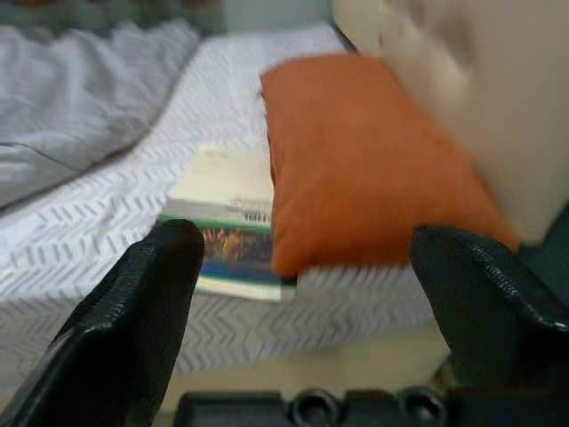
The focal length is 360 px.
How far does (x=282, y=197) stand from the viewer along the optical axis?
39.5 centimetres

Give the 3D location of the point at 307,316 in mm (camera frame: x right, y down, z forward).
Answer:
(29, 140, 474)

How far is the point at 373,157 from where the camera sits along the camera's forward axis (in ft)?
1.269

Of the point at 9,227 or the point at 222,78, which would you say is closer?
the point at 9,227

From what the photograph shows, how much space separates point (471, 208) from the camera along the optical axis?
0.357 m

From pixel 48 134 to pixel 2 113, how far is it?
0.220 metres

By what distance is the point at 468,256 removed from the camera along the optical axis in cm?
7.6

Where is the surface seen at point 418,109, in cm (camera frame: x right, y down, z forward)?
(18.7, -14.1, 50.2)

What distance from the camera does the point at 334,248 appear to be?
1.127 ft

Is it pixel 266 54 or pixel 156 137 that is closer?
pixel 156 137

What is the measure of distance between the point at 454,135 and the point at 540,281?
1.437ft

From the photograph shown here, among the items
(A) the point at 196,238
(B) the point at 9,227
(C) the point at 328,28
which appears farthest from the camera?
(C) the point at 328,28

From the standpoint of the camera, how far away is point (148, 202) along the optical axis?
20.40 inches

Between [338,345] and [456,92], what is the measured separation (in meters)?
0.383

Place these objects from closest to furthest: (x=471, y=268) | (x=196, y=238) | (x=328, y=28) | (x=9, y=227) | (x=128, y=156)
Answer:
(x=471, y=268)
(x=196, y=238)
(x=9, y=227)
(x=128, y=156)
(x=328, y=28)

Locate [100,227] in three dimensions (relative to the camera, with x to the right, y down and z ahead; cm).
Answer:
(-24.9, 2.3, 48.6)

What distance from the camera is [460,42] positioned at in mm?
448

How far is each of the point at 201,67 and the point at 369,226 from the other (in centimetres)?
74.8

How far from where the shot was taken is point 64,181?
1.834 feet

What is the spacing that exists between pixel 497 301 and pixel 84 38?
1.228 meters

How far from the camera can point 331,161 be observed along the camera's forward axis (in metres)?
0.392

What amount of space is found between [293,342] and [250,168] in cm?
26.9

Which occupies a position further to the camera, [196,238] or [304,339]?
[304,339]
